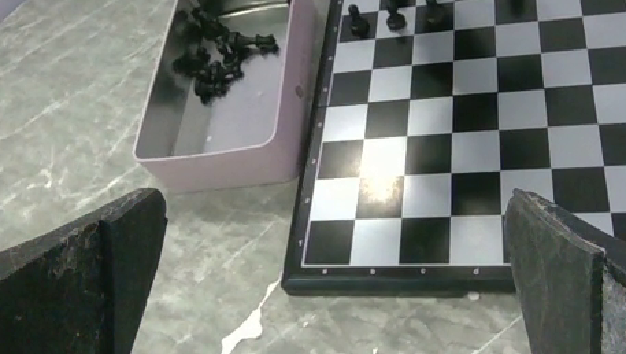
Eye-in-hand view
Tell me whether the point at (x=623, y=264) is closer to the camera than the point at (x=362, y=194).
yes
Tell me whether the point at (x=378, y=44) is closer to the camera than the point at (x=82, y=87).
yes
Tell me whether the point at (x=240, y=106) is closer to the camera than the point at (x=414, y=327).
no
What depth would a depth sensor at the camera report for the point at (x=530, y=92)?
0.400 m
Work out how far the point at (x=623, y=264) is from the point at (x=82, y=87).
0.575 m
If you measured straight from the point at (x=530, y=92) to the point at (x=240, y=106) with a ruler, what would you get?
0.237 m
